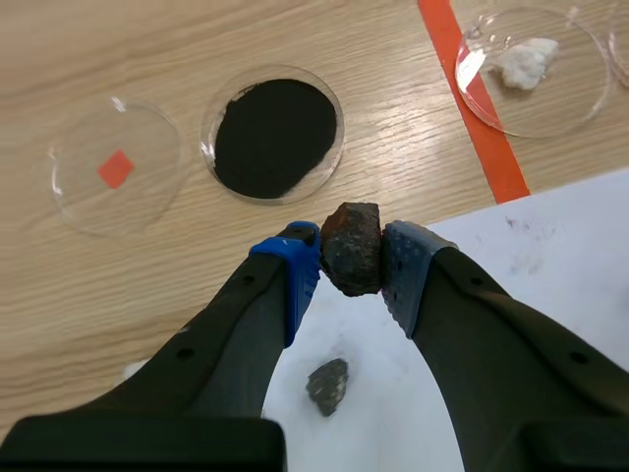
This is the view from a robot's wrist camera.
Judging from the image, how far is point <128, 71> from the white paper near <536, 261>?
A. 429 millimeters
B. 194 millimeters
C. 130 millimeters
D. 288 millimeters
D. 288 millimeters
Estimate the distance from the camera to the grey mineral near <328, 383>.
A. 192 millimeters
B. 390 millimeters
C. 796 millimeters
A. 192 millimeters
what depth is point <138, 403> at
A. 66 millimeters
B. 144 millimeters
A. 66 millimeters
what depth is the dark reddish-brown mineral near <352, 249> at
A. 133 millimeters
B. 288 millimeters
A. 133 millimeters
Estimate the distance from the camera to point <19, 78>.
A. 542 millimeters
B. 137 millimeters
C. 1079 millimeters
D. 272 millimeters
D. 272 millimeters
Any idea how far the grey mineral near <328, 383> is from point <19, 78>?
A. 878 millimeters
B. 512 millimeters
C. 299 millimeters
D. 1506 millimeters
C. 299 millimeters
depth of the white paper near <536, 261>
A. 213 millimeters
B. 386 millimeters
A. 213 millimeters
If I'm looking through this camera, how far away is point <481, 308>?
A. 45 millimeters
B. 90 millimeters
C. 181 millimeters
B. 90 millimeters
